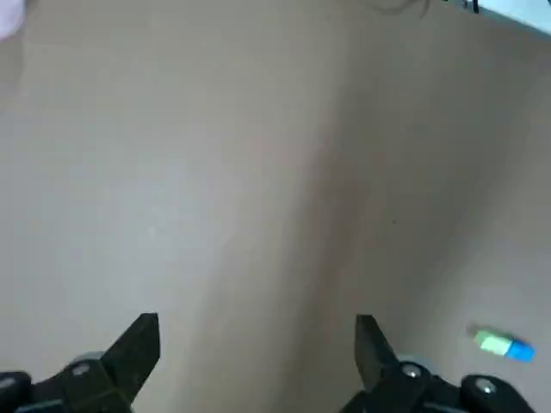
Q1. How far is the spot at pixel (x=221, y=362) away from the spot at pixel (x=371, y=149) in centimetres?
A1. 39.0 centimeters

Q2. Where along the depth axis is the spot at pixel (x=371, y=149), counting from the camera in centimetres?
A2. 47.0 centimeters

Q3. Which is farther away in this picture, the spot at pixel (x=152, y=343) or the spot at pixel (x=405, y=238)?
A3. the spot at pixel (x=405, y=238)

Q4. What's the camera depth reading for the spot at pixel (x=280, y=24) in centimetres?
A4. 45.0 centimeters

Q5. What distance is the spot at pixel (x=62, y=241) from the camera at in centimetres?
A5. 48.5 centimeters

Q6. Find the distance between the spot at pixel (x=0, y=187) and the camera. I need it in centimetres.
A6. 47.4 centimeters

Q7. In three-dimensional space, how far apart are the spot at pixel (x=405, y=238) and the spot at pixel (x=152, y=343) in centimetres?
A7. 42.6 centimeters

